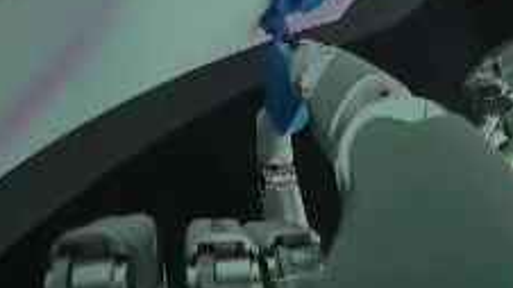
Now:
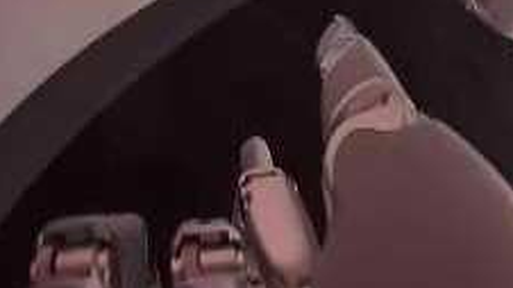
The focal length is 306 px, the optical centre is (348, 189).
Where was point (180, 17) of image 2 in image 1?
[203, 92]
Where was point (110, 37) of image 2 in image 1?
[122, 109]
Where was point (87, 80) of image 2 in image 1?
[91, 150]
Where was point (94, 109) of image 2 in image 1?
[95, 177]
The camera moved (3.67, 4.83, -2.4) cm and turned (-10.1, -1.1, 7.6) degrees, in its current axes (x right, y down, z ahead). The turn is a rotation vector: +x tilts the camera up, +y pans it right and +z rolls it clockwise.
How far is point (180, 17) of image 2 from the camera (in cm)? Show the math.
Match in image 1: (203, 92)
Lens distortion: too large to triangulate
Depth by eye ≈ 29.5 cm
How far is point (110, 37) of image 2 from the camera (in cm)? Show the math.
Match in image 1: (122, 109)
Lens distortion: too large to triangulate
Depth by eye ≈ 20.4 cm
